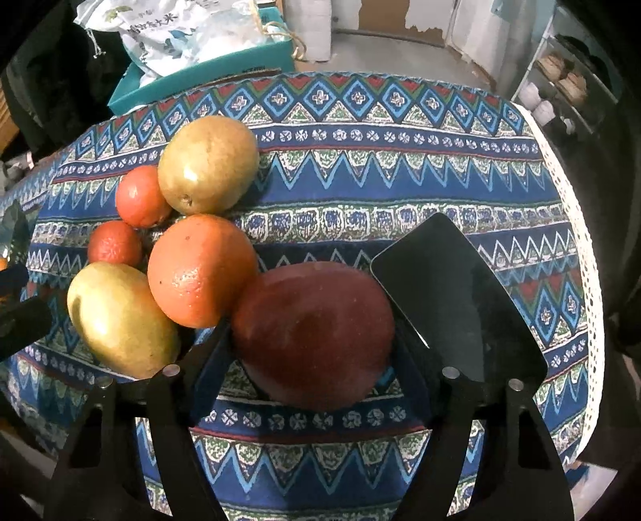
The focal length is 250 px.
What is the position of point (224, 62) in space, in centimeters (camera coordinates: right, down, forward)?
(-13.7, -31.4, 28.4)

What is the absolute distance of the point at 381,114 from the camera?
0.602ft

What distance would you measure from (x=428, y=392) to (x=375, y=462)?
0.091 meters

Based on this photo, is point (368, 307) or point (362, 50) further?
point (362, 50)

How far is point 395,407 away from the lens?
0.401ft

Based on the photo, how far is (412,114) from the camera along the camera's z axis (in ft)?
0.597

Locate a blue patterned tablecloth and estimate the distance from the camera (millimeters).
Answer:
(401, 168), 176 millimeters

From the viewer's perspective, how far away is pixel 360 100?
18.4 centimetres

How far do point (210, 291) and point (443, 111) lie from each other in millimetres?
244

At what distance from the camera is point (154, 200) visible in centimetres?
14.1

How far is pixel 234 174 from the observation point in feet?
0.423

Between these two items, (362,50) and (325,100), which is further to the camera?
(362,50)

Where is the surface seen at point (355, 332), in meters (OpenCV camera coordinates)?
(0.015, 0.024, 0.080)

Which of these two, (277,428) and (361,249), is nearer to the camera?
(277,428)

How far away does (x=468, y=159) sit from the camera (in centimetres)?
17.4

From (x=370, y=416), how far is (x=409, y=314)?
66 mm

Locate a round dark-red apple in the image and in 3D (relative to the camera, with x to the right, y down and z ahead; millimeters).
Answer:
[315, 335], at (2, 25, 80)

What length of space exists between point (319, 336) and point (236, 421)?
0.095 m

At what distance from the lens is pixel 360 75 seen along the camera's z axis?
0.614ft
